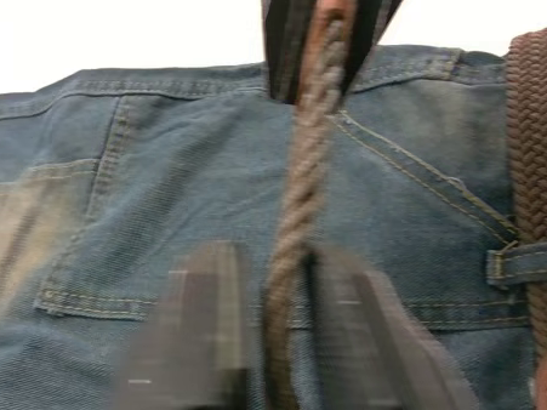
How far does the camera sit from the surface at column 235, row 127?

0.266 m.

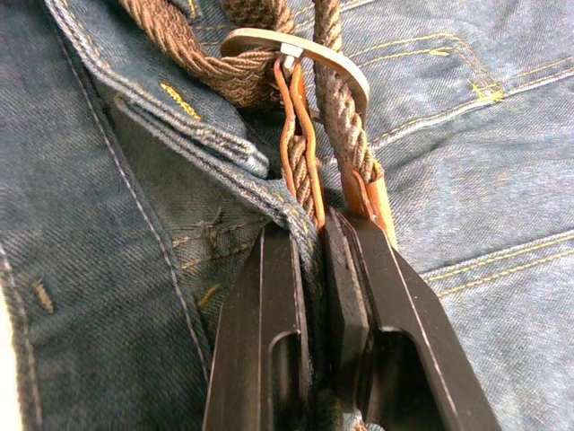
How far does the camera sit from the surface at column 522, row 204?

0.140 m.

